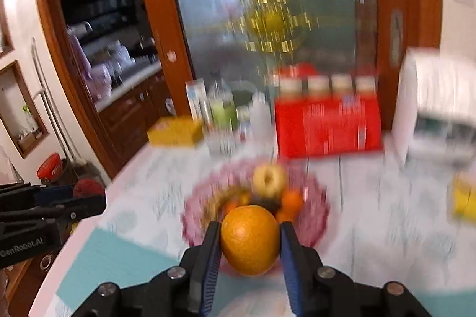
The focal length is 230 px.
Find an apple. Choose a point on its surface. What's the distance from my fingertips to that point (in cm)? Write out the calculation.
Where the fingertips would meet: pixel (251, 231), depth ≈ 12.9 cm
Apple: pixel (269, 180), depth ≈ 46.4 cm
Ahead = object depth − fingertip depth = 46.4 − 12.9 = 33.5 cm
Right of the fingertips ≈ 3.7 cm
Down from the fingertips ≈ -0.9 cm
Straight-line distance = √(ahead² + right² + down²) = √(33.5² + 3.7² + (-0.9)²) = 33.7 cm
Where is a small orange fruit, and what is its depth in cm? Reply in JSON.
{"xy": [250, 230], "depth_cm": 10.5}
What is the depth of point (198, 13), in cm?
61.7
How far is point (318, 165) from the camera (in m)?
0.585
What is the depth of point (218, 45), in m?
0.682
